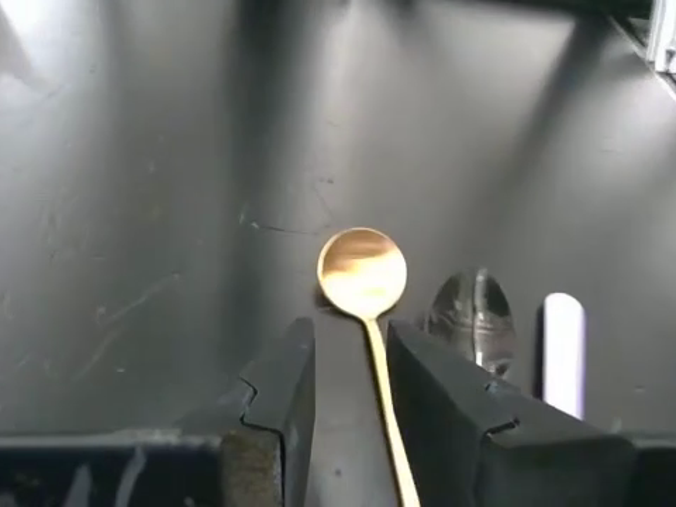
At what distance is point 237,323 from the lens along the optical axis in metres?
0.19

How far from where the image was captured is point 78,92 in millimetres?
264

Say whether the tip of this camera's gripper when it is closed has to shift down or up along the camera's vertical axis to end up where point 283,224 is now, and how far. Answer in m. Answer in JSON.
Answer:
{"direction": "up", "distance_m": 0.034}

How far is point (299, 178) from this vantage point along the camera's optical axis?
248 mm

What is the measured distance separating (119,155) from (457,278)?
0.600 ft

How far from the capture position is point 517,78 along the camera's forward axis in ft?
1.17

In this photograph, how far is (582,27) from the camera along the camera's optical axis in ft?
1.43

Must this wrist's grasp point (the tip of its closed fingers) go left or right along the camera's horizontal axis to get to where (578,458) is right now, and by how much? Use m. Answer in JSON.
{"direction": "right", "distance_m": 0.018}

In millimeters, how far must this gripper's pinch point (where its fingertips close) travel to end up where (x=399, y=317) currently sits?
94

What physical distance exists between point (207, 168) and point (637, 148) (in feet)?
0.94

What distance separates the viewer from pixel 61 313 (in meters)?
0.18

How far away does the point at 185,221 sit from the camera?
216 mm

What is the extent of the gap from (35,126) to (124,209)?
0.276ft

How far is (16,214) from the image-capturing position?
0.20 metres

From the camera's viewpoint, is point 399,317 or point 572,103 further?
point 572,103

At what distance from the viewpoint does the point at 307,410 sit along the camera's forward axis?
8.5 centimetres

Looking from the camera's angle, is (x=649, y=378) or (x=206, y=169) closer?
(x=649, y=378)

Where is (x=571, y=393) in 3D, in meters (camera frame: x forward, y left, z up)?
(0.188, -0.094, -0.057)

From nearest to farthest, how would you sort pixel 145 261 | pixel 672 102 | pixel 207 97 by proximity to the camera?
pixel 145 261
pixel 207 97
pixel 672 102

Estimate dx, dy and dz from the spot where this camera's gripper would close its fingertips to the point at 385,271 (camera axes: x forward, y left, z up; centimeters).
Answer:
(9.4, -1.7, 1.2)

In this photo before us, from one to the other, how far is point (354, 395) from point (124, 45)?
277mm

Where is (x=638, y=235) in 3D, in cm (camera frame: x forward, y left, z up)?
(26.5, -16.9, 1.0)

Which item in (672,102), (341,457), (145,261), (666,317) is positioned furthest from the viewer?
(672,102)

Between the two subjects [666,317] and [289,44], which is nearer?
[666,317]

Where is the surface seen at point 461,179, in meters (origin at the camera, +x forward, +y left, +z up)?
(0.269, -0.071, 0.043)

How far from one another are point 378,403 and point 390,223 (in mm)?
97

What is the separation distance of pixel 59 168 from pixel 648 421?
293mm
